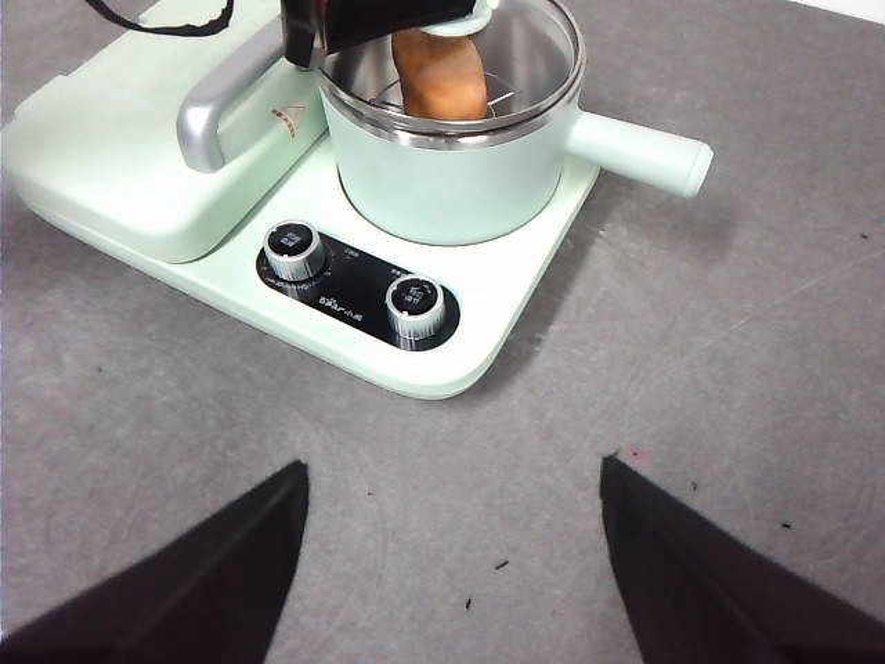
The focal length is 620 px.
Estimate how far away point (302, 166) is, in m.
0.429
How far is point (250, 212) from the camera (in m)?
0.407
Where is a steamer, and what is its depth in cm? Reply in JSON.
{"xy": [457, 162], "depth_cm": 33.5}
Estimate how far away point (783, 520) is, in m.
0.360
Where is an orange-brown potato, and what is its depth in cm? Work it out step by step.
Pixel: (439, 74)
Edge pixels: (398, 76), (484, 76)
Span in pixels = 484 - 398 = 86 px
Actual span ~ 5.0 cm
Distance from the camera = focal length * actual span / span in pixels = 620 * 5.0 / 86 = 36.0 cm
